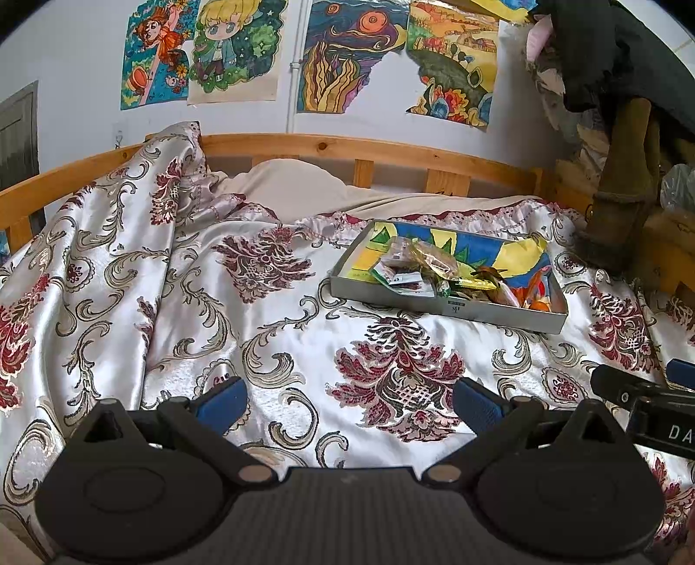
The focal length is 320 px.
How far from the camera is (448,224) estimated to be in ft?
2.166

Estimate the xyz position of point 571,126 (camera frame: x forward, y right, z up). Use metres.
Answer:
(0.529, 0.509, 0.404)

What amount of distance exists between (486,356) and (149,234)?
1.698 feet

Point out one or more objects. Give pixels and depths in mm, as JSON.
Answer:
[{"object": "wooden rail", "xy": [391, 154], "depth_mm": 734}, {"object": "bedspread", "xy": [278, 330], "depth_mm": 377}]

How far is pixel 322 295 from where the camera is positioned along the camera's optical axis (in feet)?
1.541

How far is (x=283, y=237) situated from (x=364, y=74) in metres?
0.504

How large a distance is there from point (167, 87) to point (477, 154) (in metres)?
0.897

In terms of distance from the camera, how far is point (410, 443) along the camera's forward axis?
0.271 metres

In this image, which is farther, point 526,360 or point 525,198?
point 525,198

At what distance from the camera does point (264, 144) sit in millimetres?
708

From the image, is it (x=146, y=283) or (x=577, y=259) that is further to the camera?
(x=577, y=259)

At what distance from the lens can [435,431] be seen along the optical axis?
0.286 meters

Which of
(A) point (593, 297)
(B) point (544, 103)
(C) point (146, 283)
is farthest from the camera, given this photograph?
(B) point (544, 103)

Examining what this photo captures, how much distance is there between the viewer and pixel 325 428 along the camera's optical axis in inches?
10.82

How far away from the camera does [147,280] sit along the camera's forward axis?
1.168ft

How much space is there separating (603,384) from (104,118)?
3.980ft

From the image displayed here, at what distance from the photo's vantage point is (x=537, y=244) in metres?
0.554

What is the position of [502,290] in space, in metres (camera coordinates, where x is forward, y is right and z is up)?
(0.408, 0.208, 0.015)
